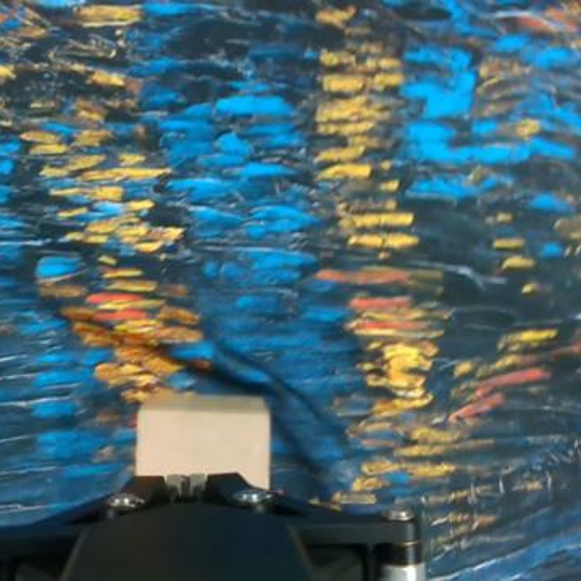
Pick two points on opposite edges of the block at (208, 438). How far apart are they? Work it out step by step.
Actual span ~ 6.0 cm
Edges: (138, 434), (270, 442)
Span in pixels = sqrt((270 - 138)**2 + (442 - 434)**2) = 132 px
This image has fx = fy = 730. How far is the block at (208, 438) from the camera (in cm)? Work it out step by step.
Distance = focal length * actual span / span in pixels = 730 * 6.0 / 132 = 33.2 cm
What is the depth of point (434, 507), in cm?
38.4
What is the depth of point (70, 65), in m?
0.39
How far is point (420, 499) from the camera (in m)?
0.38
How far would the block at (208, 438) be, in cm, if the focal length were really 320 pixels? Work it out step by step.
Distance = focal length * actual span / span in pixels = 320 * 6.0 / 132 = 14.5 cm
